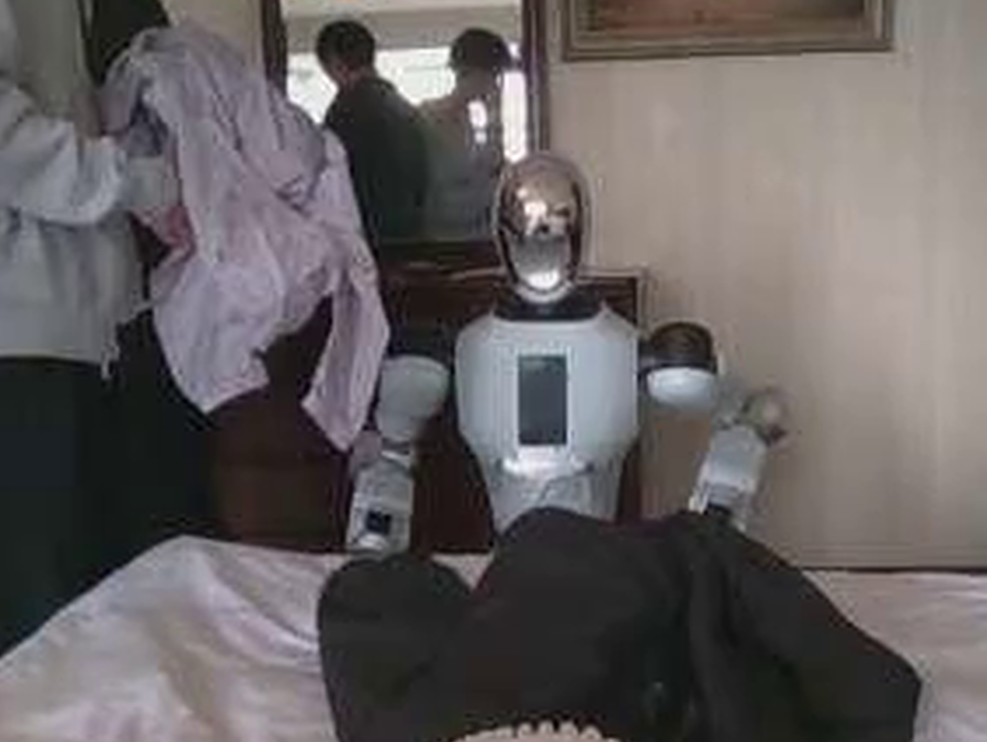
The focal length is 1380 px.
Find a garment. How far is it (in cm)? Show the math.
Location: (666, 635)
Edge pixels: (321, 628), (920, 688)
Apparent size = √((920 − 321)² + (688 − 628)²) = 602 px
True size ≈ 53.7 cm
Distance from the camera = focal length × true size ÷ apparent size = 1380 × 53.7 ÷ 602 = 123.1 cm
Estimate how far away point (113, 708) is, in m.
1.192
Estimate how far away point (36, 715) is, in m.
1.191
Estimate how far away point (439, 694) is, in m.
1.092
